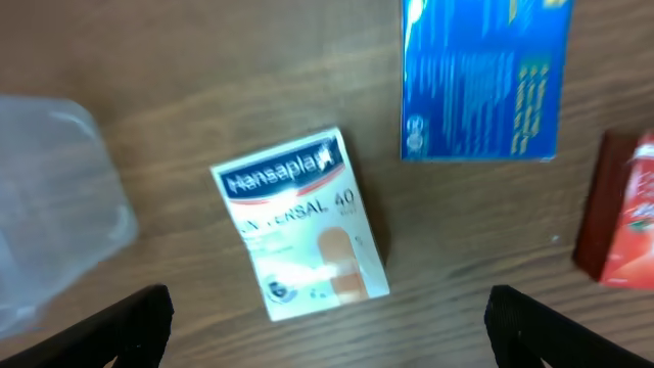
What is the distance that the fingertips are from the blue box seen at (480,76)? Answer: 0.145 m.
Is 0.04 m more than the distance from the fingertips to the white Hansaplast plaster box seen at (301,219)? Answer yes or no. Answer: No.
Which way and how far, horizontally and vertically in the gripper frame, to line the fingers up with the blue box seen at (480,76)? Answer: 0.082 m to the right, then 0.050 m up.
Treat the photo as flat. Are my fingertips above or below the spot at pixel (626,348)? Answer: Above.
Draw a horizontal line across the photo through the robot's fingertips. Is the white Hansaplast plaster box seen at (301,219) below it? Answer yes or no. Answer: No.
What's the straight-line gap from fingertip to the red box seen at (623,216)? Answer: 0.183 m.
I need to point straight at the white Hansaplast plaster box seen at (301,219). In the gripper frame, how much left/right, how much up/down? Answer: 0.013 m to the left, then 0.029 m down.
